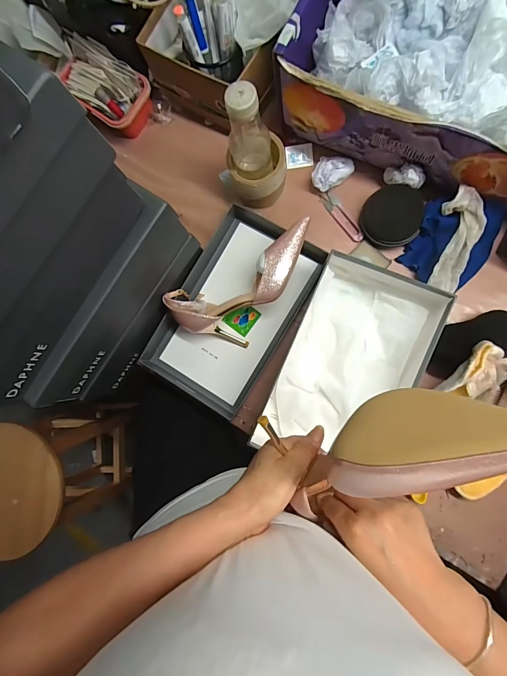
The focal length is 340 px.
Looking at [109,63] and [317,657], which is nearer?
[317,657]

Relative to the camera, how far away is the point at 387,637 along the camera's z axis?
0.200 meters

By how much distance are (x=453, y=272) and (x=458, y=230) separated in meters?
0.060

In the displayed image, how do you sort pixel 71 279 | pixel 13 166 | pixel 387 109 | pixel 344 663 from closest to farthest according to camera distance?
pixel 344 663, pixel 13 166, pixel 71 279, pixel 387 109

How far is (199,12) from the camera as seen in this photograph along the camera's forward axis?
492mm

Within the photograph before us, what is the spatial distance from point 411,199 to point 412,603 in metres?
0.503

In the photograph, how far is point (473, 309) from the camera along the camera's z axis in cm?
52.2

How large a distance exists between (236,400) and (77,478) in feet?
3.059

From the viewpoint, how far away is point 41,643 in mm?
228

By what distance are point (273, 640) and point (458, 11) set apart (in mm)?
700

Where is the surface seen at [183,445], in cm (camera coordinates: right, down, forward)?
(-18.2, 28.3, 88.8)

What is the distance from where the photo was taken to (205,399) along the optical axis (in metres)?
0.557

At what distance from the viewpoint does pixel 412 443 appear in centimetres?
21.9

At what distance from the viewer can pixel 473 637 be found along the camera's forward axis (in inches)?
9.75

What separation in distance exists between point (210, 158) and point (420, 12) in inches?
14.08

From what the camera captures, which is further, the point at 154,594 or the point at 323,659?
the point at 154,594

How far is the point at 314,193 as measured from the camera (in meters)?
0.569

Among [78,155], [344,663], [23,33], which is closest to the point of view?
[344,663]

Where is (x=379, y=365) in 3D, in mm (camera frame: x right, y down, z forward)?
(192, 42, 515)

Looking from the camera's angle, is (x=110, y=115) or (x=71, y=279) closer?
(x=71, y=279)

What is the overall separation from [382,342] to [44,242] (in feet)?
1.468

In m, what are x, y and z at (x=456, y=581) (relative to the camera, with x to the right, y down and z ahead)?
(0.165, 0.199, 0.276)

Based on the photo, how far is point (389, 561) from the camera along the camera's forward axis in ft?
0.906
